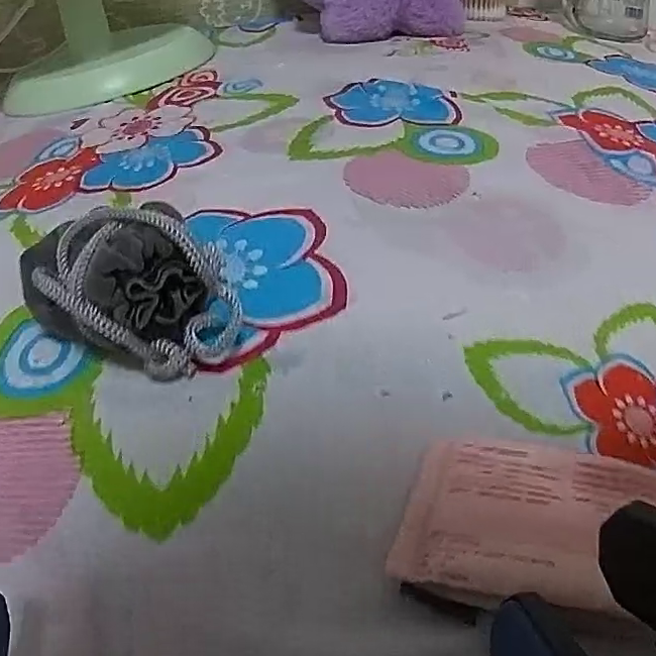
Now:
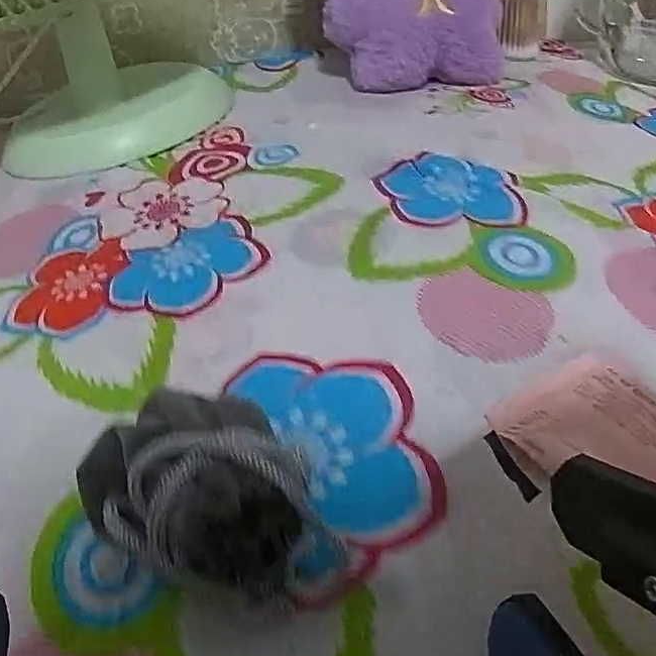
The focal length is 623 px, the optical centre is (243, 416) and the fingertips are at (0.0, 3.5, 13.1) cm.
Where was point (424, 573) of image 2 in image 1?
[318, 346]
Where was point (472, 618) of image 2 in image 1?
[361, 378]
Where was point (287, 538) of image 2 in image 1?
[186, 293]
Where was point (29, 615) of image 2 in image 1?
out of view
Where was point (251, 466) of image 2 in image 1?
[153, 225]
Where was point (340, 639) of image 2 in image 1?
[234, 394]
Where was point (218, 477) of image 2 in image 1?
[126, 236]
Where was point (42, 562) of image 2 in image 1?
out of view
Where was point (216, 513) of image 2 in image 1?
[121, 260]
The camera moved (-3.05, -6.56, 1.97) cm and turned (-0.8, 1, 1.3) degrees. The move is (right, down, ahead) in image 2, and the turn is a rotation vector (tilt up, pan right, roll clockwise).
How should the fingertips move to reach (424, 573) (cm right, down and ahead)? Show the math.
Match in image 1: (318, 346)
Lens distortion: small
Without the rotation = (318, 346) rotated by (0.8, -1, -1.3) degrees = (305, 336)
Parallax in y = 336 - 573 = -237 px
Pixels from centre = 336 - 416 = -80 px
Depth = (focal length * move down - pixels from centre * move ahead) / parallax = (623 * (-6.56) - (-80) * 1.97) / (-237) = (-4086.88 - (-157.6)) / (-237) = -3929.28 / (-237) = 16.6 cm
Right of the camera ~ 5.1 cm
Down from the camera ~ 4.4 cm
From the fingertips = (right, down, depth) - fingertips = (5.1, 4.4, 16.6) - (0.0, 3.5, 13.1) = (5.1, 0.9, 3.5) cm
Would closing now pinch that exact spot? no
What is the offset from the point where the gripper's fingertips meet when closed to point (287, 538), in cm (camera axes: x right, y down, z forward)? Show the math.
Match in image 1: (186, 293)
Lens distortion: small
Without the rotation = (186, 293) rotated by (0.8, -1, -1.3) degrees = (172, 285)
Parallax in y = 285 - 538 = -253 px
Pixels from centre = 285 - 416 = -131 px
Depth = (focal length * move down - pixels from centre * move ahead) / parallax = (623 * (-6.56) - (-131) * 1.97) / (-253) = (-4086.88 - (-258.07)) / (-253) = -3828.81 / (-253) = 15.1 cm
Right of the camera = (x - centre x) * depth / focal length = (287 - 243) * 15.1 / 623 = 1.1 cm
Down from the camera = (y - centre y) * depth / focal length = (538 - 416) * 15.1 / 623 = 3.0 cm
From the fingertips = (right, down, depth) - fingertips = (1.1, 3.0, 15.1) - (0.0, 3.5, 13.1) = (1.1, -0.5, 2.0) cm
Would closing now pinch that exact spot? no
